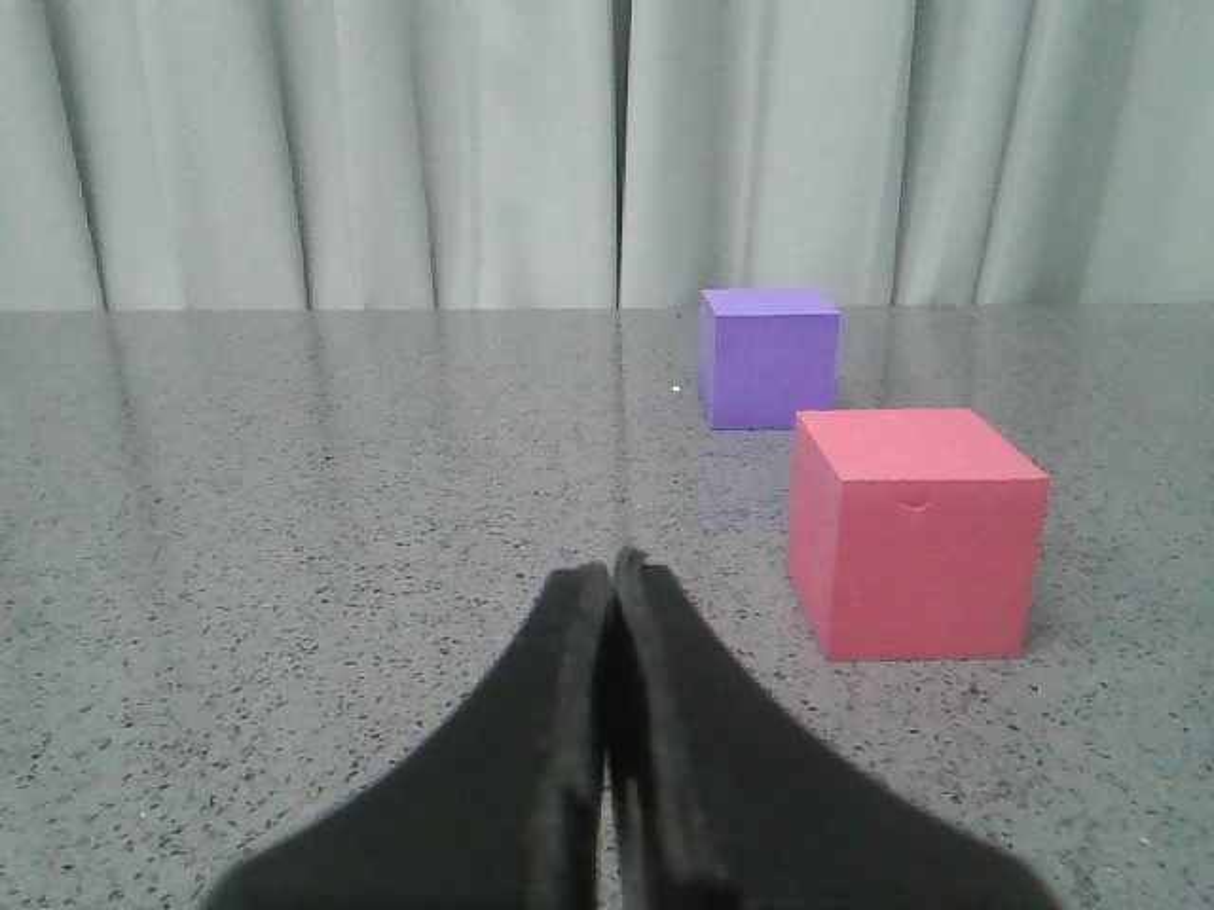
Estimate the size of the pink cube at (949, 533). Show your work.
Physical size: about 7.9 cm
Opposite edges: (790, 533), (1040, 533)
Size in the image = 1040 - 790 = 250 px
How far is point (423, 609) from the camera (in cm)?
31.4
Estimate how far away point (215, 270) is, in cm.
69.5
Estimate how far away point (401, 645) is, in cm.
29.5
